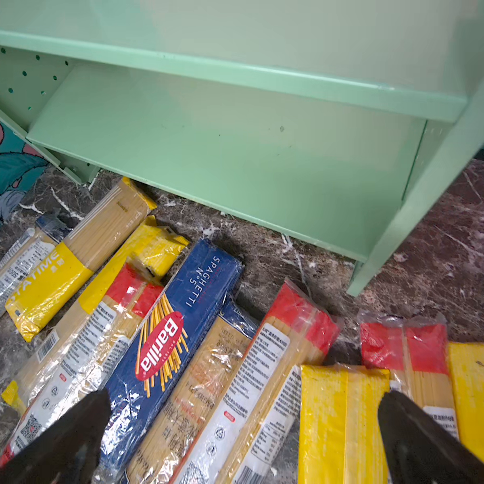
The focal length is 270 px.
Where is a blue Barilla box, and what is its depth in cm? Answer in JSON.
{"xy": [168, 348], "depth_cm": 33.5}
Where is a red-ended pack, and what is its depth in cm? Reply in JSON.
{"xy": [277, 355], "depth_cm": 30.1}
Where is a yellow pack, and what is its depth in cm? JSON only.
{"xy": [341, 419], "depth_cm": 26.9}
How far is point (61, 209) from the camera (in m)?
0.505
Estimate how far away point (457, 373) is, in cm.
27.8
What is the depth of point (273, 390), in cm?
29.6
